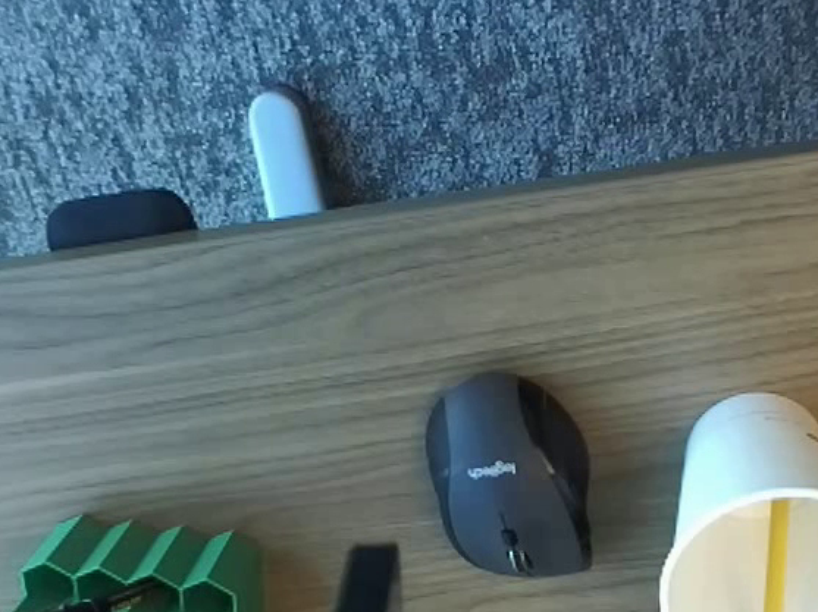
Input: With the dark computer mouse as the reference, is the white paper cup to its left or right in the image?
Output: right
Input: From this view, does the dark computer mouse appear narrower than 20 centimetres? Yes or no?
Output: Yes.
